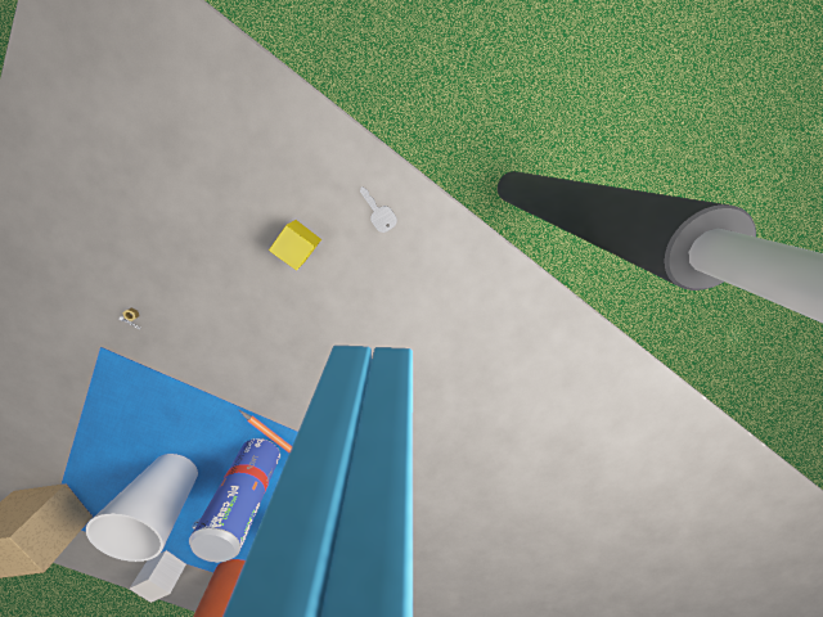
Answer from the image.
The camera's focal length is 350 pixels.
### Approach-axis distance from fingertips to the key, please. Give it in meters. Digits only.
0.270

### If the hand keeps moving straight where it points, how far until the fingertips are level with the nut in meters? Digits only.
0.266

### To center the gripper on the nut, go left or right?
left

### For alignment with the can, what lateral step should the arm take in meters?
left: 0.185

### How close are the fingertips to the block at (295, 244), distance-wise in meters? Digits only.
0.262

### The pen left of the gripper?
Yes.

### Check whether the end effector's approach axis comes within 0.04m of the key.
Yes.

